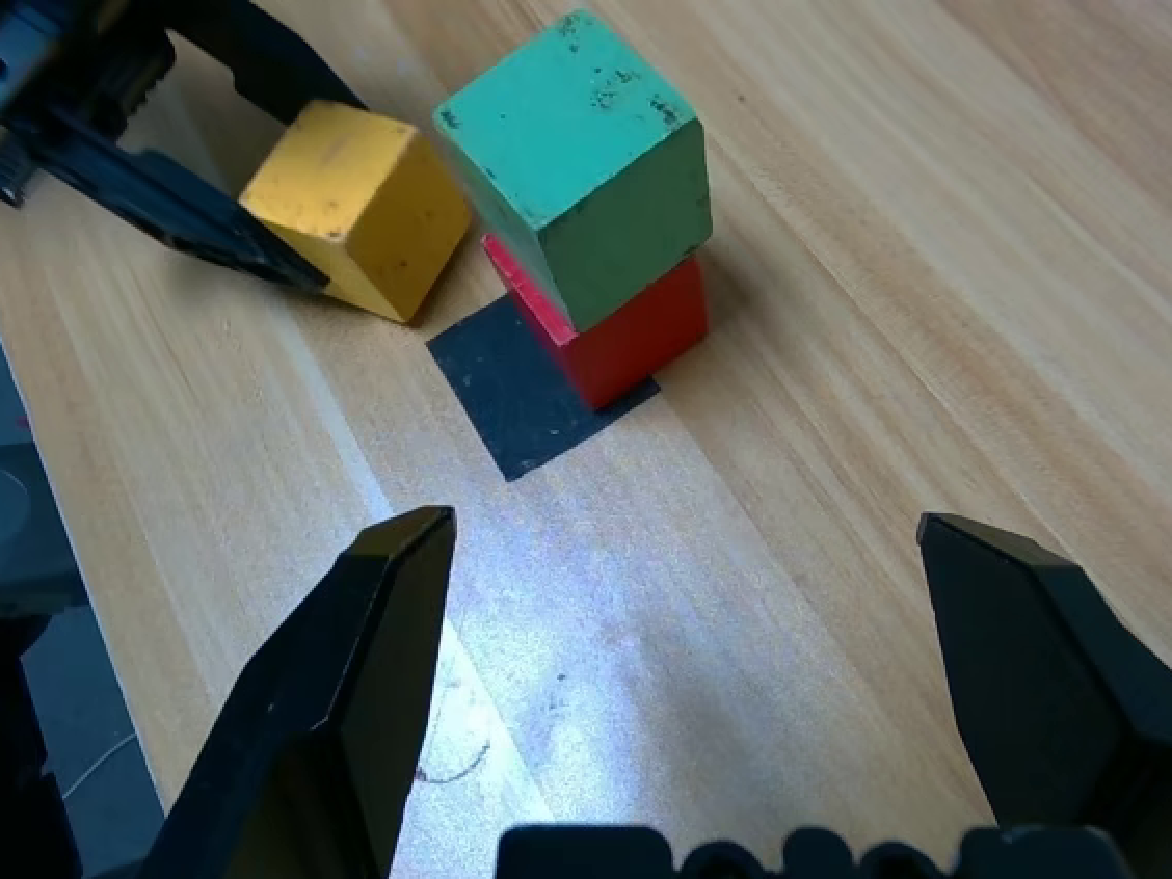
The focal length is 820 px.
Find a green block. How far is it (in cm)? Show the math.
Position in the image: (572, 144)
Opposite edges: (509, 57), (666, 272)
Apparent span = √((666 − 509)² + (272 − 57)²) = 266 px
Real span ≈ 5.4 cm
Depth = focal length × real span / apparent span = 820 × 5.4 / 266 = 16.6 cm
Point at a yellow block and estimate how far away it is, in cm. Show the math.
Position in the image: (354, 188)
Opposite edges: (319, 267), (413, 127)
Apparent span = √((413 − 319)² + (267 − 127)²) = 169 px
Real span ≈ 4.5 cm
Depth = focal length × real span / apparent span = 820 × 4.5 / 169 = 21.8 cm
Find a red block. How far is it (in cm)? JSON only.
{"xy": [609, 358], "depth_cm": 20.6}
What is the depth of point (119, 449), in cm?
24.7
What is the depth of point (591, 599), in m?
0.21
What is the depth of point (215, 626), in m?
0.22
